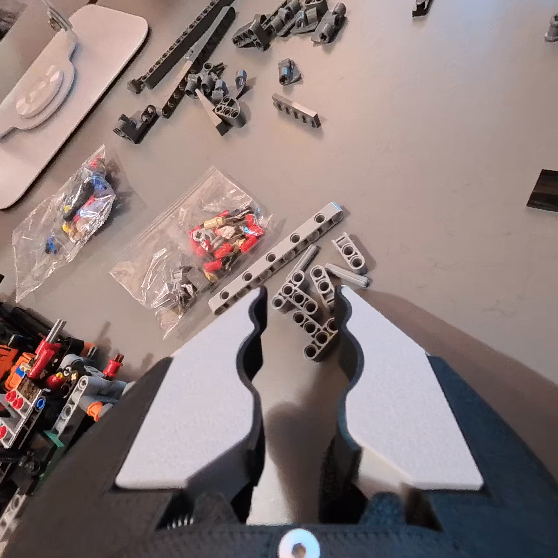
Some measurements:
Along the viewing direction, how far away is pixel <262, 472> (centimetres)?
Around 13.5 centimeters.
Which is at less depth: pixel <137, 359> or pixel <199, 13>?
Pretty sure it's pixel <137, 359>.
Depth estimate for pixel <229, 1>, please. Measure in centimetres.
The camera is 30.7 centimeters from pixel <229, 1>.
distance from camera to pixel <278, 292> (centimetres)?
Estimated at 16.7 centimeters.
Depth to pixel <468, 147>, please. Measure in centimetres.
Maybe 16.3 centimeters.
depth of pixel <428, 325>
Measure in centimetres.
About 13.6 centimeters.
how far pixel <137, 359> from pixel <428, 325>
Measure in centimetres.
Close to 16.3 centimeters.
